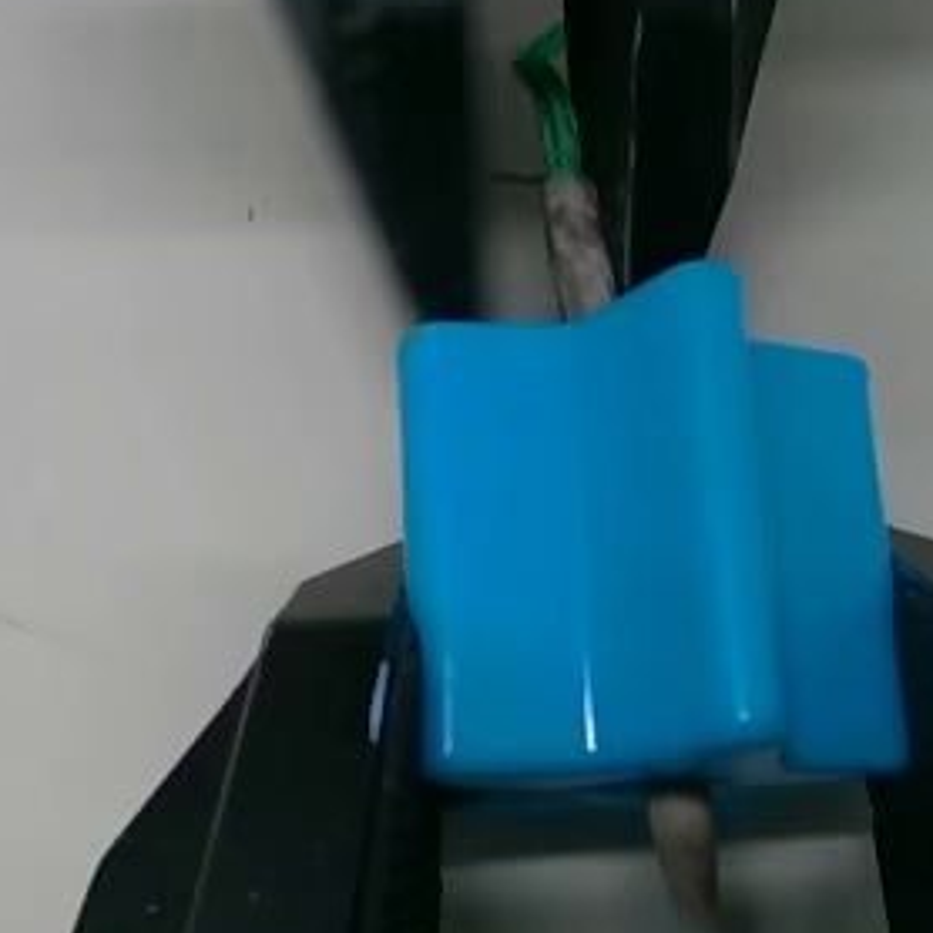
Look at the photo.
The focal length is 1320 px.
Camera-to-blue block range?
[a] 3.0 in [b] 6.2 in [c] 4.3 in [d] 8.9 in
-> [a] 3.0 in
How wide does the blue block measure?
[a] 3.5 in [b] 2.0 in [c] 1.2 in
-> [c] 1.2 in
